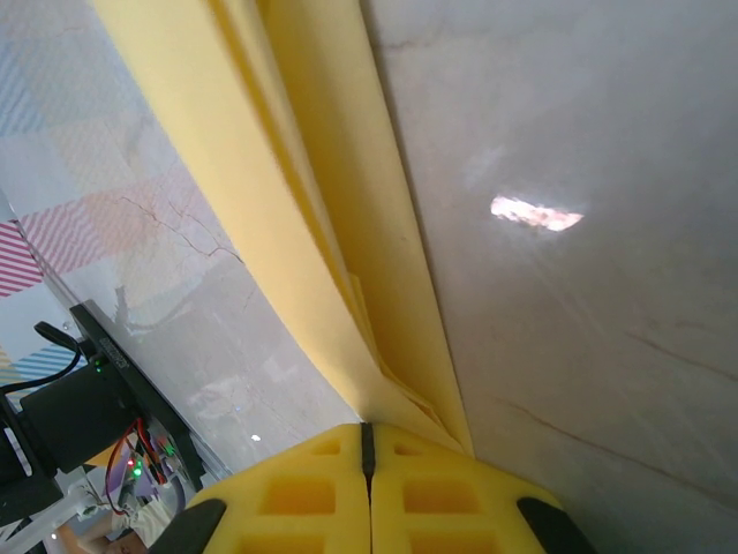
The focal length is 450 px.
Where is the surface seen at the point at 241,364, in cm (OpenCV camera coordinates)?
(-3.8, 2.7, 14.1)

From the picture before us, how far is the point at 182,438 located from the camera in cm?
27.8

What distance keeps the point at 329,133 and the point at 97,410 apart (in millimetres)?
328

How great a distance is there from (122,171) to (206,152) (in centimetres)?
7.2

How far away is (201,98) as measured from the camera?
0.257ft

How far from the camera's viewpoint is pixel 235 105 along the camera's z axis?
7.0 centimetres

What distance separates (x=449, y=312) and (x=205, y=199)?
0.222ft

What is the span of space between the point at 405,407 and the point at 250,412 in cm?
9.6

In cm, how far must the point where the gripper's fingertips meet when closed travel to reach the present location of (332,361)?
2.1

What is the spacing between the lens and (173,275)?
0.151 meters

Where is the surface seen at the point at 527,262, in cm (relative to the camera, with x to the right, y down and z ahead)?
(1.8, -0.2, 5.1)

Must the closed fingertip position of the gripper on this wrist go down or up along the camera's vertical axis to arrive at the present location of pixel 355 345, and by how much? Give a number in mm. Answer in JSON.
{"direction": "up", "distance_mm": 24}

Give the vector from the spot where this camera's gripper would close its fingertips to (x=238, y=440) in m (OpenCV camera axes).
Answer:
(-0.055, 0.034, 0.099)

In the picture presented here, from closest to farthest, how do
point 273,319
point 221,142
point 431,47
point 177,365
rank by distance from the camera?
1. point 431,47
2. point 221,142
3. point 273,319
4. point 177,365

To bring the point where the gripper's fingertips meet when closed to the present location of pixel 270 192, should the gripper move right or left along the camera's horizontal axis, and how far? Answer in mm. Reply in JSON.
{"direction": "left", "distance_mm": 17}

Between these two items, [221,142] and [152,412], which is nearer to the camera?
[221,142]

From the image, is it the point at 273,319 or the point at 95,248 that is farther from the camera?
the point at 95,248

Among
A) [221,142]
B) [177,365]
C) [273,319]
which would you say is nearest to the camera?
[221,142]

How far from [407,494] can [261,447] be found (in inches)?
4.57

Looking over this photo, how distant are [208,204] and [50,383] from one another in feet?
0.987

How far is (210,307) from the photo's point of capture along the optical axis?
0.138 m

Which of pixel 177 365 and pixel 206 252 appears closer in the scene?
pixel 206 252

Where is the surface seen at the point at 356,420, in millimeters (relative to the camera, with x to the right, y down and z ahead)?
(-1, 31, 100)

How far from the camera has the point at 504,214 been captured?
5.0 cm

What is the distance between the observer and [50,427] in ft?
0.975

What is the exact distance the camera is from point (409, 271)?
0.063 m

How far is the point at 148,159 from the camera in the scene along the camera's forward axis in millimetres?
120
